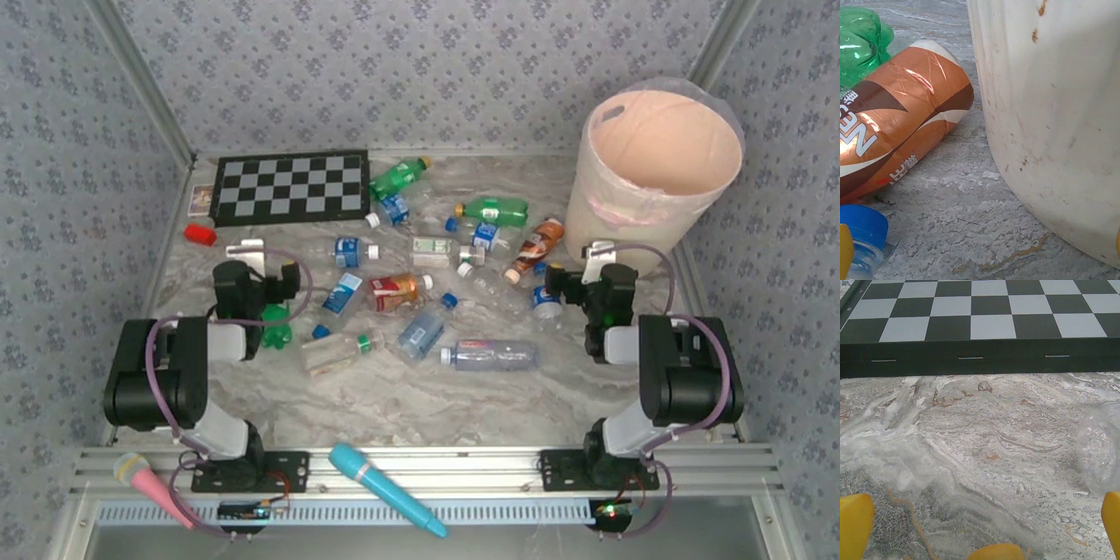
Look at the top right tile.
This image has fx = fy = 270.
Using the gripper's own axes, the move from the fingertips to the brown-labelled bottle at (877, 140) is 53 mm left, 11 mm up and 51 mm forward.
